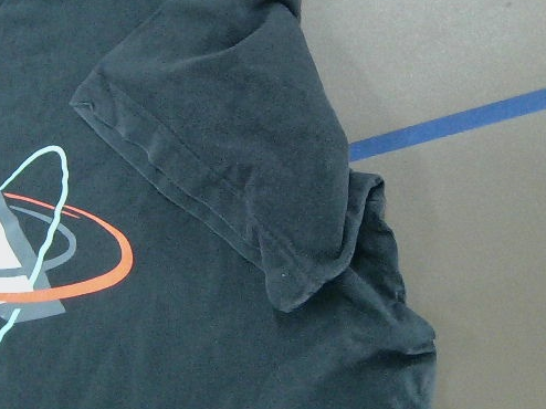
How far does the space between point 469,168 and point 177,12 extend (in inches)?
7.20

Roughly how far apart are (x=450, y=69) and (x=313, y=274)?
0.127 m

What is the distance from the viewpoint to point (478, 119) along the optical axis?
25.5cm

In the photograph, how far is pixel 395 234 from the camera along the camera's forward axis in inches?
10.31

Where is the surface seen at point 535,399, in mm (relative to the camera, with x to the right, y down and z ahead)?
(121, 90, 239)

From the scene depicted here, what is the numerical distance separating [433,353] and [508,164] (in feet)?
0.324

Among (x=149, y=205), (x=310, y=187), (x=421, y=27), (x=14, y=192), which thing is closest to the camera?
(x=310, y=187)

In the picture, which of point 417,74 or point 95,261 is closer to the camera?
point 417,74

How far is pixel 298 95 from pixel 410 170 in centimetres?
6.9

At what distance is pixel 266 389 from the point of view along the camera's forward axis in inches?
10.62

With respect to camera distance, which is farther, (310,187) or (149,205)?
(149,205)

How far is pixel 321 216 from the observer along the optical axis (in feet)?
0.800

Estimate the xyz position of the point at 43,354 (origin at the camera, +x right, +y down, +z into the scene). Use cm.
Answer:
(-13.9, 9.1, 31.3)

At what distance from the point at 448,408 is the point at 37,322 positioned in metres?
0.241

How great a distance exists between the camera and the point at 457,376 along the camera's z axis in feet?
0.818

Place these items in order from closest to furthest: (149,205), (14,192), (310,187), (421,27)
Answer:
(310,187)
(421,27)
(149,205)
(14,192)

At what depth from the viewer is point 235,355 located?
277 millimetres

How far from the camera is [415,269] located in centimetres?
25.8

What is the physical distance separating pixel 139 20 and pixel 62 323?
19.1 centimetres

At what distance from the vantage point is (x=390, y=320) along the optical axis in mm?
248

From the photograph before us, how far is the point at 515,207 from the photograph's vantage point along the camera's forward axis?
0.811 ft

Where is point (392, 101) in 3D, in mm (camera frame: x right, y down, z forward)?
(63, -55, 267)

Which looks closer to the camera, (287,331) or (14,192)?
(287,331)
